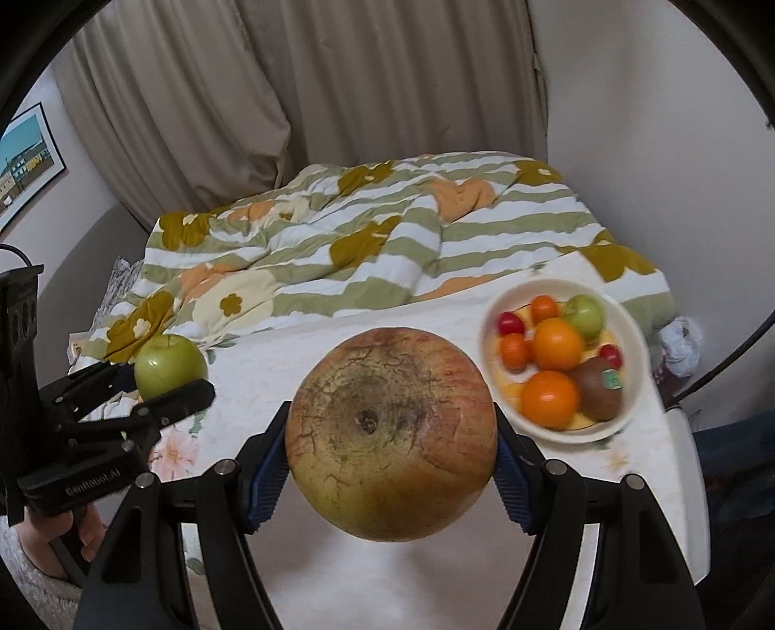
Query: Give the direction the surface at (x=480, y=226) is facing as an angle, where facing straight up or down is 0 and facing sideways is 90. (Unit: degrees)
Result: 4°
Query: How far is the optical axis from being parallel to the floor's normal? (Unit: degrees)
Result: 42°
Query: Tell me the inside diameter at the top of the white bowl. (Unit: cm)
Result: 18.8 centimetres
